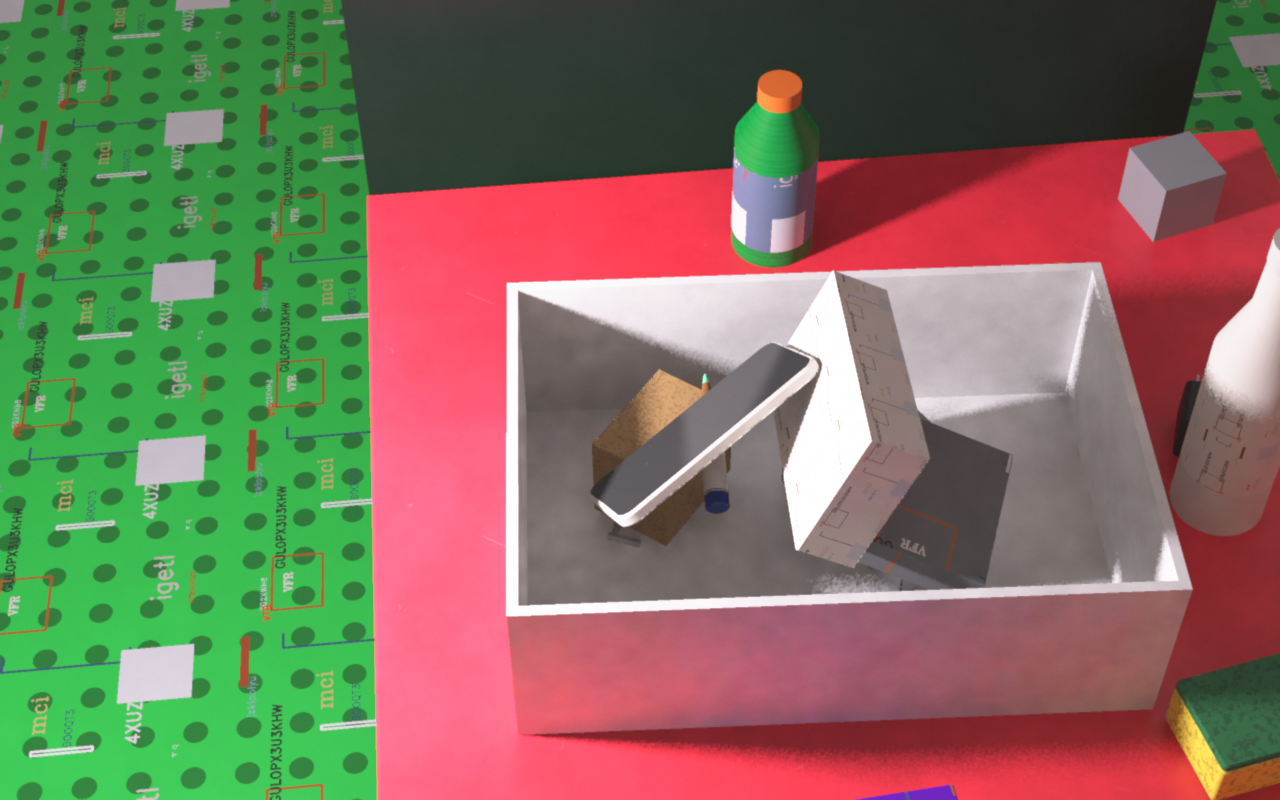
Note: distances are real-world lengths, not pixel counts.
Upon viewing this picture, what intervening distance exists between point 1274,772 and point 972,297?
0.348 metres

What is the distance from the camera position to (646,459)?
1.198 m

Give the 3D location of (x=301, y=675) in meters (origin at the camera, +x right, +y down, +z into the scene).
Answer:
(-0.340, 0.276, 2.006)

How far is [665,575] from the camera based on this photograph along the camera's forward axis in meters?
1.263

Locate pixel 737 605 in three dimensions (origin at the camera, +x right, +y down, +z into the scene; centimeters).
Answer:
(5.4, 11.3, 110.3)

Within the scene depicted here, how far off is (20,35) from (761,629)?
192.6 centimetres

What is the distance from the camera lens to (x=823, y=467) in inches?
44.27

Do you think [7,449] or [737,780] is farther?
[7,449]

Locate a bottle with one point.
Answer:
(775, 175)

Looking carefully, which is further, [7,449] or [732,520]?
[7,449]

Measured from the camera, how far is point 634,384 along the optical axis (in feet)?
4.396

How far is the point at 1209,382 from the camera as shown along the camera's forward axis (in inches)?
47.76

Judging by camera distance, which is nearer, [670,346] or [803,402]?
[803,402]

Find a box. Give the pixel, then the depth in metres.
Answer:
(945,515), 1.163 metres

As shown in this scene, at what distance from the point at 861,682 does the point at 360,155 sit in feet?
5.013

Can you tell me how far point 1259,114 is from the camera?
2573 millimetres

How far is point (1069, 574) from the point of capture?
49.66 inches

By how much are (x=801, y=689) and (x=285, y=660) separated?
0.970 meters

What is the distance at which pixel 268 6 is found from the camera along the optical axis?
2741mm
